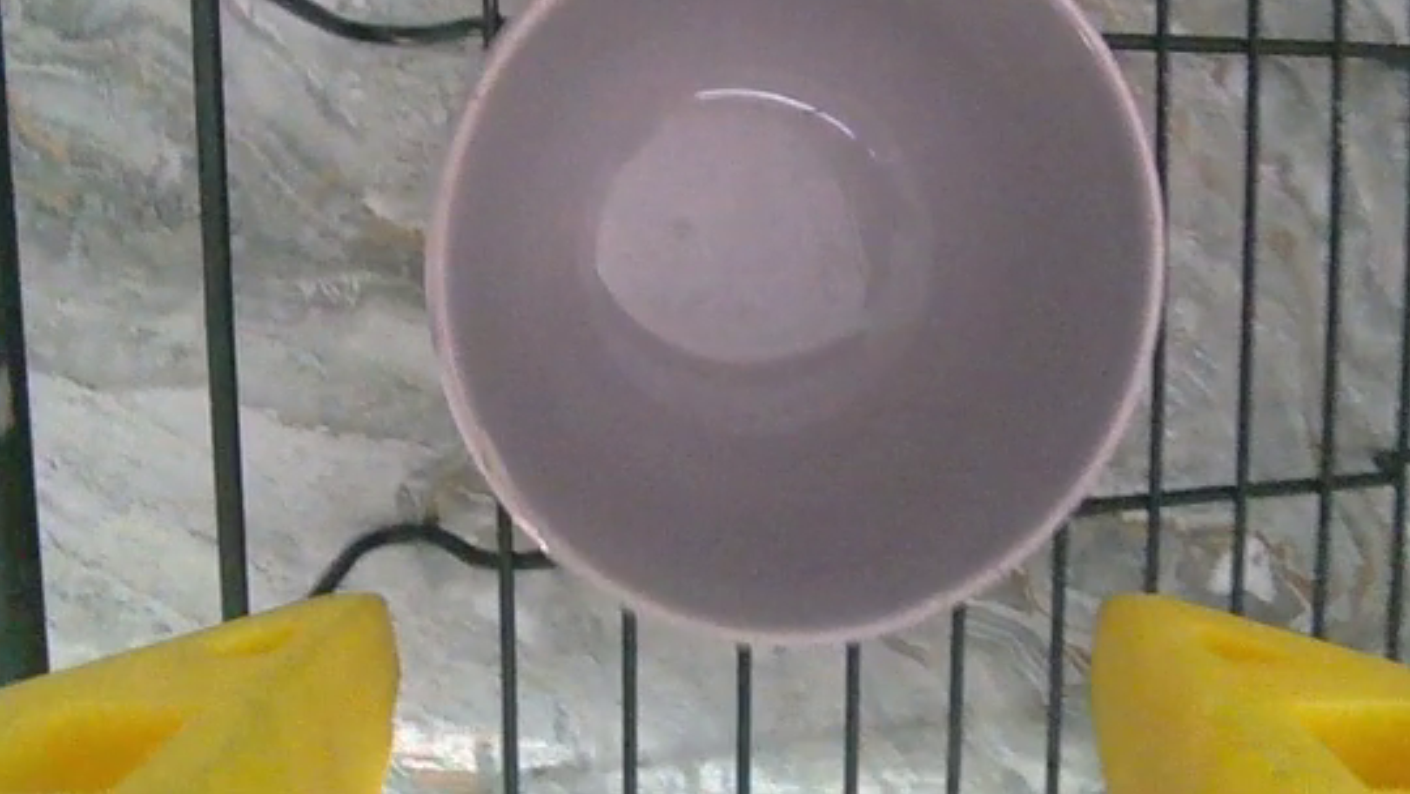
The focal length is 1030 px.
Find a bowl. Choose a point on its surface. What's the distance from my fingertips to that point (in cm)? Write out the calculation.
Where the fingertips would meet: pixel (742, 653), depth ~ 9.3 cm
Bowl: pixel (795, 254), depth ~ 24.4 cm
Forward = object depth - fingertip depth = 24.4 - 9.3 = 15.1 cm
Right of the fingertips ~ 1.5 cm
Down from the fingertips ~ -3.8 cm
Total distance = sqrt(forward**2 + right**2 + down**2) = sqrt(15.1**2 + 1.5**2 + (-3.8)**2) = 15.6 cm
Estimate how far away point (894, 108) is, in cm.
21.5
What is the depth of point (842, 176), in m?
0.243
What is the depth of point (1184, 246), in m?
0.270
